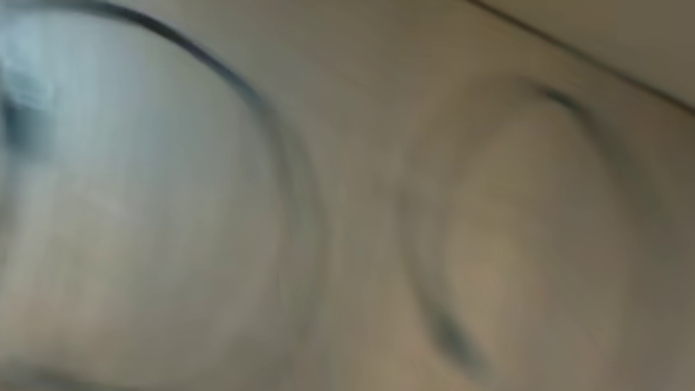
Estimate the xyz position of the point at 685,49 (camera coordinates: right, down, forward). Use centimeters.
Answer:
(16.5, -7.1, 35.6)

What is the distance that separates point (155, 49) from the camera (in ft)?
0.875

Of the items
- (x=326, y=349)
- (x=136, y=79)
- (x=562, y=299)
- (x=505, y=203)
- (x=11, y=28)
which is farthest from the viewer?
(x=562, y=299)

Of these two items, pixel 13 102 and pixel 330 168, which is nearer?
pixel 13 102

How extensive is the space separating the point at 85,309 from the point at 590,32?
0.273 metres

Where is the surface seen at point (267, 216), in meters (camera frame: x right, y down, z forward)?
(-0.036, 0.009, 0.298)

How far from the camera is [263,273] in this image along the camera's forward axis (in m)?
0.299

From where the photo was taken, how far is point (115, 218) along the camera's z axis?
0.262 m

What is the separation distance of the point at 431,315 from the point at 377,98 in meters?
0.114

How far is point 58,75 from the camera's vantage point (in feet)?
0.809

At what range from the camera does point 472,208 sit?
1.196ft

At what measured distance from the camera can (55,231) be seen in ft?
0.818

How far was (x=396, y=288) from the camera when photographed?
34.0 cm

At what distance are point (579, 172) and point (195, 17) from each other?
0.793 feet

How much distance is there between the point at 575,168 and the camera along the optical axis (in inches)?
15.97

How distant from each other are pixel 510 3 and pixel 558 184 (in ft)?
0.366

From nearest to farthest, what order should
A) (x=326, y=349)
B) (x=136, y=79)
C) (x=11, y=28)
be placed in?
1. (x=11, y=28)
2. (x=136, y=79)
3. (x=326, y=349)

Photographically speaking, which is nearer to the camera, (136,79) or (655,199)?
(136,79)

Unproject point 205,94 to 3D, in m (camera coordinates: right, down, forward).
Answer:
(-0.059, -0.042, 0.280)

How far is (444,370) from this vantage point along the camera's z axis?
36.1cm

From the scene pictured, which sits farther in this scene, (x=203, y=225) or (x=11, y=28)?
(x=203, y=225)

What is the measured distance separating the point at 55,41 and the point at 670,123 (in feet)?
1.216

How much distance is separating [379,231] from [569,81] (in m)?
0.149
